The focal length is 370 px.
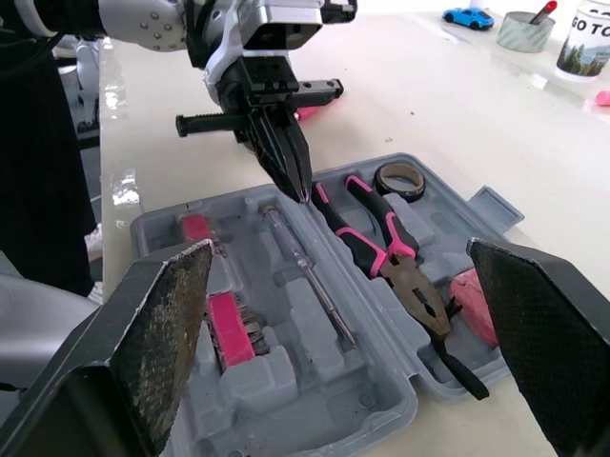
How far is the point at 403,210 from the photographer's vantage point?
29.0 centimetres

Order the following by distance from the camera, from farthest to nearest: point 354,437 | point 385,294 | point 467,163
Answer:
point 467,163
point 385,294
point 354,437

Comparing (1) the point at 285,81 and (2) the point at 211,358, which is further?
(1) the point at 285,81

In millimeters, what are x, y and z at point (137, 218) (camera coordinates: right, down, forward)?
(-123, -10, 270)

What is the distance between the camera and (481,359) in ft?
0.685

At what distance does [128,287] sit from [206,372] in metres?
0.148

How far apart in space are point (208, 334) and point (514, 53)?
2.145ft

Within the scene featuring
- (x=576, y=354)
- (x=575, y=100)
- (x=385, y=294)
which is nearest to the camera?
(x=576, y=354)

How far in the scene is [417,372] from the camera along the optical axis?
0.195m

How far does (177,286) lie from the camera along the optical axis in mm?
77

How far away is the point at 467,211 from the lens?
0.286m

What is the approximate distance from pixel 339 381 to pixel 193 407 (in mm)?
77

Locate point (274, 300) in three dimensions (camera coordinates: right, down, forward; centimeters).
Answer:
(-2.0, 4.4, 23.7)

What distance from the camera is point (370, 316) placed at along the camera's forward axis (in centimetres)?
21.6

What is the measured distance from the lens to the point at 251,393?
0.616 feet

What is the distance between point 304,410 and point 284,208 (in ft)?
0.476

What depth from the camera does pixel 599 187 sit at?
34.1cm

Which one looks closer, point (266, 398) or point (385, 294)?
point (266, 398)

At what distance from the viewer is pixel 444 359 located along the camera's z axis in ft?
0.663

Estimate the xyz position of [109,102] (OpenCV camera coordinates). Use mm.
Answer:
(-237, -156, 439)

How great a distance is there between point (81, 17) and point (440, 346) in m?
0.349

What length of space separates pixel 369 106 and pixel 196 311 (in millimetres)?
405

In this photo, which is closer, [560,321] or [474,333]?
[560,321]
